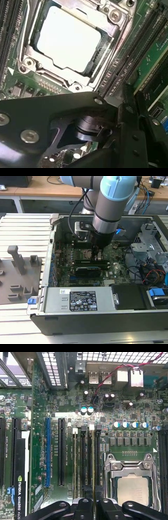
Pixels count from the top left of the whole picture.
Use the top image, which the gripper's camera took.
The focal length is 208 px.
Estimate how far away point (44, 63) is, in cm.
17.5
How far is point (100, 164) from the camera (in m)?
0.081
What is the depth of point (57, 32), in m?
0.158
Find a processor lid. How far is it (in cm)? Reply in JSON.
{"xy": [69, 38], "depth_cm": 16.0}
